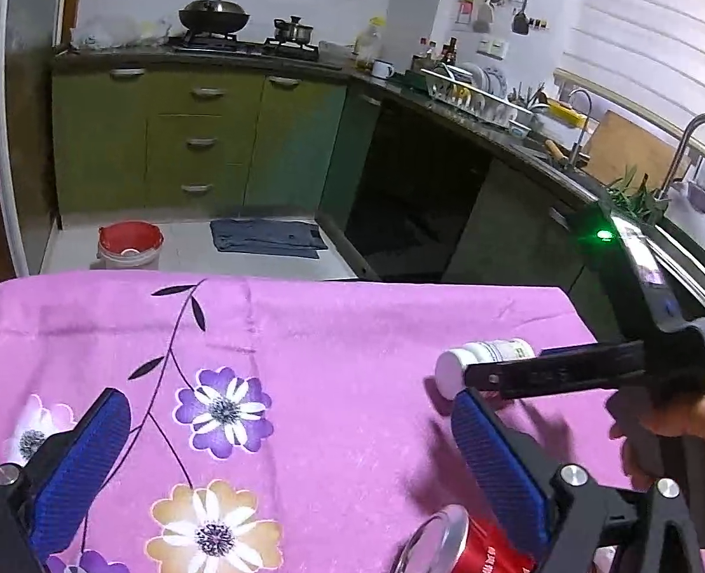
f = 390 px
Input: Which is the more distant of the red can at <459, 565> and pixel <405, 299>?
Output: pixel <405, 299>
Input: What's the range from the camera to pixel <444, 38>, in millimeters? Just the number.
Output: 1721
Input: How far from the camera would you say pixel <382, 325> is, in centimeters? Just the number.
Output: 33.5
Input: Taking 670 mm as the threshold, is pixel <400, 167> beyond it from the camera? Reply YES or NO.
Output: YES.
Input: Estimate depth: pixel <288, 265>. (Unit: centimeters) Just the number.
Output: 166.1
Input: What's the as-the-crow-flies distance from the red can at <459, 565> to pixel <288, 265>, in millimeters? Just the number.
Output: 1571
